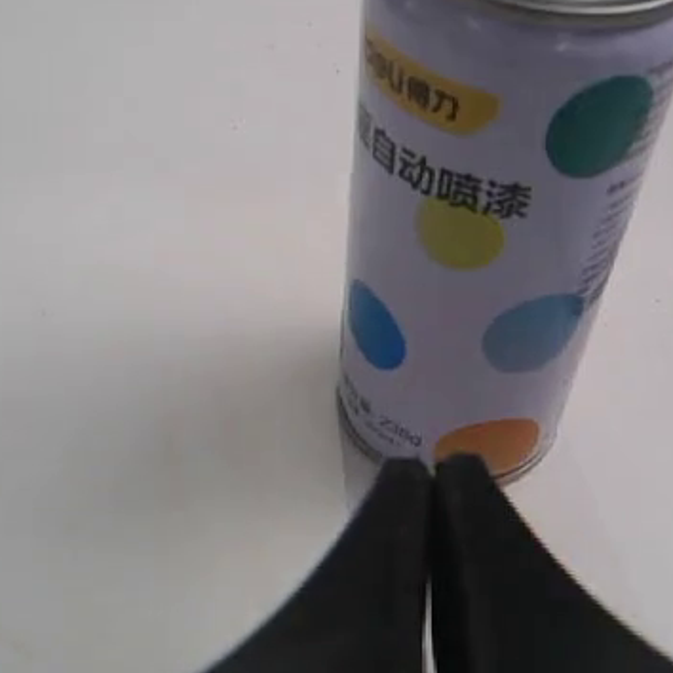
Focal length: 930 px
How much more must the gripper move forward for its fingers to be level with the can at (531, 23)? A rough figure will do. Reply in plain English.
The forward offset of the can at (531, 23) from the gripper's fingertips along the gripper's pointing direction is 5 centimeters.
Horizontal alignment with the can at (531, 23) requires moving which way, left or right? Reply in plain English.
Relative to my fingers, the can at (531, 23) is on my right.
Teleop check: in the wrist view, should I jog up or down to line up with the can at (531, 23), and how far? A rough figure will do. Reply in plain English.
Looking through the wrist camera, the vertical separation between the gripper's forward line and the can at (531, 23) is 6 centimeters up.
